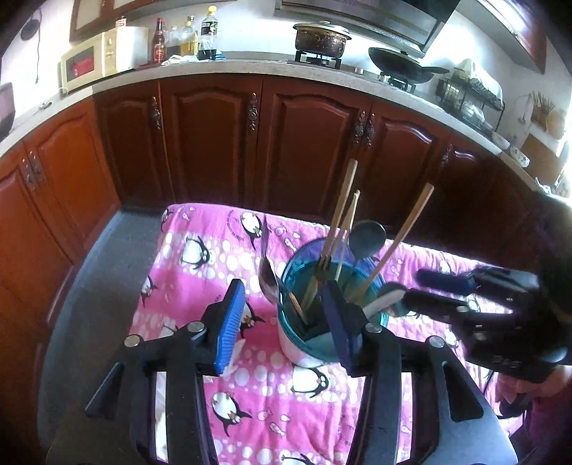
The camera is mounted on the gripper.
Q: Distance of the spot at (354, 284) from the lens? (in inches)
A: 9.6 inches
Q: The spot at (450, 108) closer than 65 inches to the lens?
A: yes
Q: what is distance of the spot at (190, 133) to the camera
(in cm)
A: 76.4 centimeters
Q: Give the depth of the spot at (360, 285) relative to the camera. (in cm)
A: 23.8 centimeters
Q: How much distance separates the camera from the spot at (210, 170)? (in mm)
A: 894 millimeters
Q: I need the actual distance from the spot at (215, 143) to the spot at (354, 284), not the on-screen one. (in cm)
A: 78.2 centimeters
